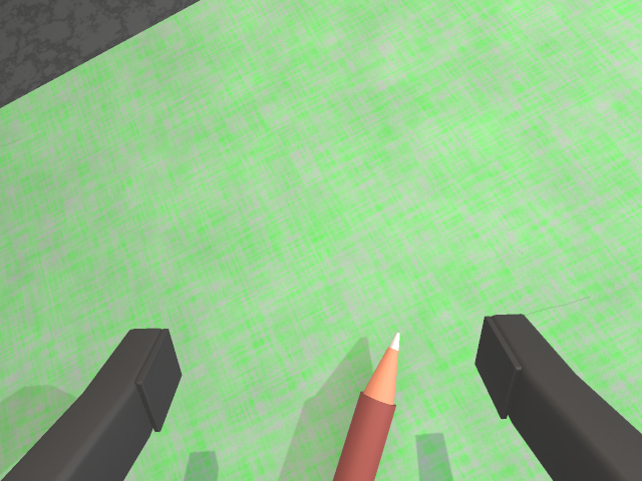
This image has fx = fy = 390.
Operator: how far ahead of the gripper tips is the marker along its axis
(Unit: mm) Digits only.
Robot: 37
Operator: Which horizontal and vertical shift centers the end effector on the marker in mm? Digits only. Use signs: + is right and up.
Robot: [+22, -82]
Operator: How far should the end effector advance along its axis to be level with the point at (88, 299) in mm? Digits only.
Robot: 114
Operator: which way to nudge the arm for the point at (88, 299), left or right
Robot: left
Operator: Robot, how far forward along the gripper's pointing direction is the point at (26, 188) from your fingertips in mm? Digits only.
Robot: 175
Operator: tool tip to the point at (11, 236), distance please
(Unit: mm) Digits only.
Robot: 259
